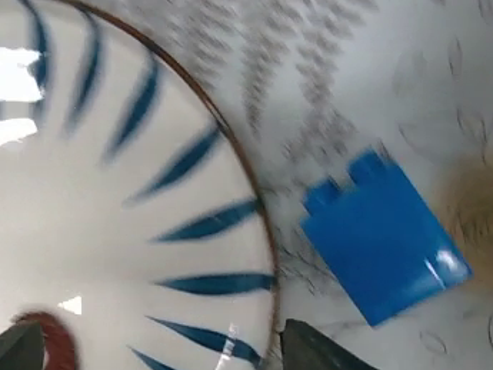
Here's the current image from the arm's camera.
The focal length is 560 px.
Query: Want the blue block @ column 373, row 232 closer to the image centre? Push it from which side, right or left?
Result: right
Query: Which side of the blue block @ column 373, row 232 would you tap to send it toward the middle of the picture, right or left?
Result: right
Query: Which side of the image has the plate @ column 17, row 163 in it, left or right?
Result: left
